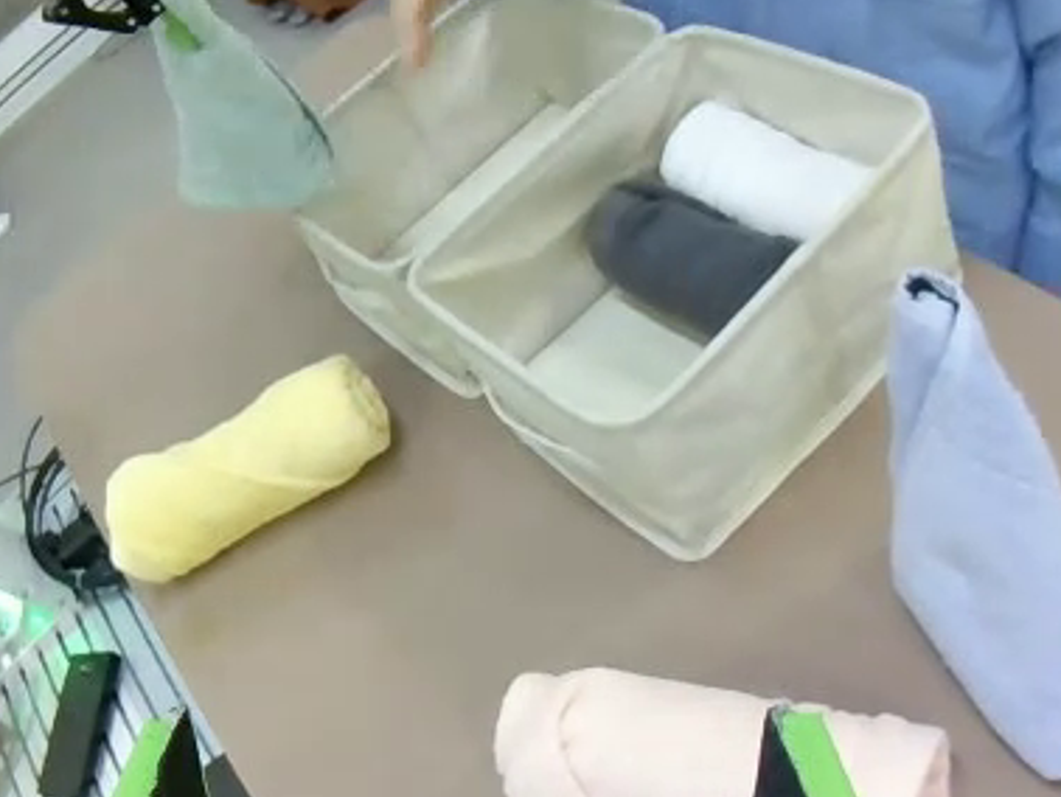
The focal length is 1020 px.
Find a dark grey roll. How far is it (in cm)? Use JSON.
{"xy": [680, 251], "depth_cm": 63.4}
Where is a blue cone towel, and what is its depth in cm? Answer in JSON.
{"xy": [1006, 537], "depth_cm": 41.3}
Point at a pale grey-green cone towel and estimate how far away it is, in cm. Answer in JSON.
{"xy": [237, 113], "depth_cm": 65.4}
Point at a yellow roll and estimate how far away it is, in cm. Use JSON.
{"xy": [239, 470], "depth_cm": 71.1}
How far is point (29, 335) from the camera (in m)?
1.091
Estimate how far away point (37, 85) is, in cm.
397.3
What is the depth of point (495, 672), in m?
0.616
